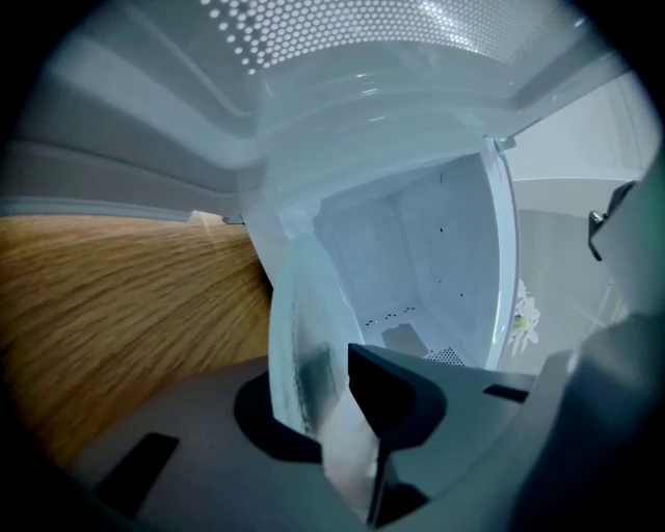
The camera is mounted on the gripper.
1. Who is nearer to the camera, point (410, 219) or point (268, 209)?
Point (268, 209)
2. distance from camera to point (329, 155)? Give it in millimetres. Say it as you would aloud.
Sixty-eight millimetres
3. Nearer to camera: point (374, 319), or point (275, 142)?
Point (275, 142)
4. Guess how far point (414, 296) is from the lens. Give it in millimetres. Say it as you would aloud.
Three hundred sixty-two millimetres
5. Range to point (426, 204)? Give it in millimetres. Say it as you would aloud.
Two hundred nine millimetres
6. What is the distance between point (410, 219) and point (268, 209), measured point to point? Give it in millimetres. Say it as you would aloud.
Two hundred seventy-three millimetres
